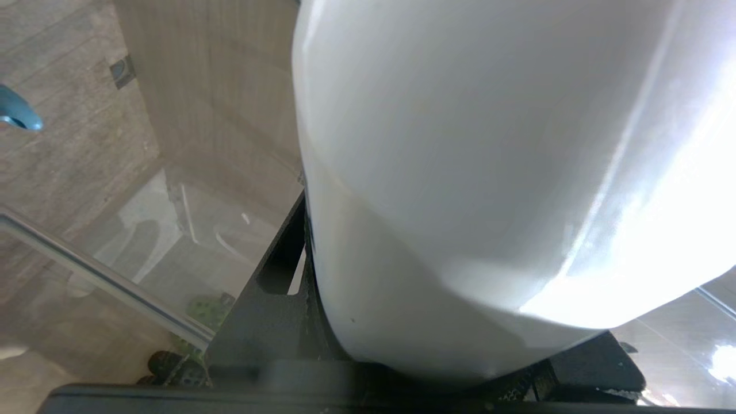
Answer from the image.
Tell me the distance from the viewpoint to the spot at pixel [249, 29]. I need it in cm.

69.7 cm or so.

